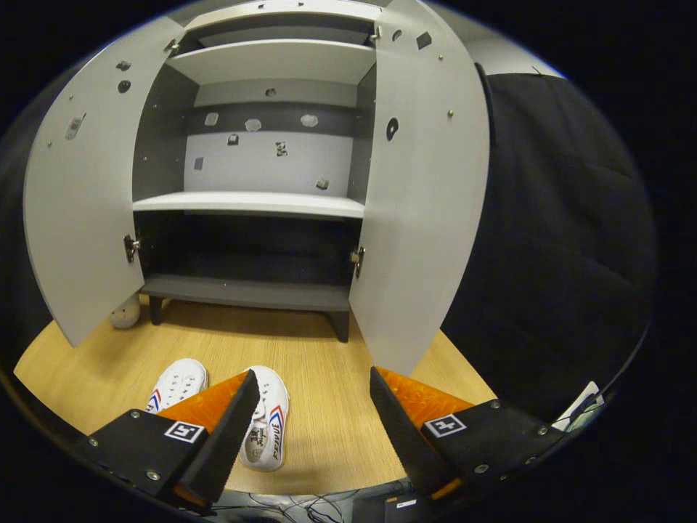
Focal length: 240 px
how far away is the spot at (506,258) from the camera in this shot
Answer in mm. Roughly 651 mm
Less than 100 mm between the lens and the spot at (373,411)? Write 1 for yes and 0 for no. 0
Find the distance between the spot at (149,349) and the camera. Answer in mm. Roughly 315 mm
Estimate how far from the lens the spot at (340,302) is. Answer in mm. Roughly 460 mm
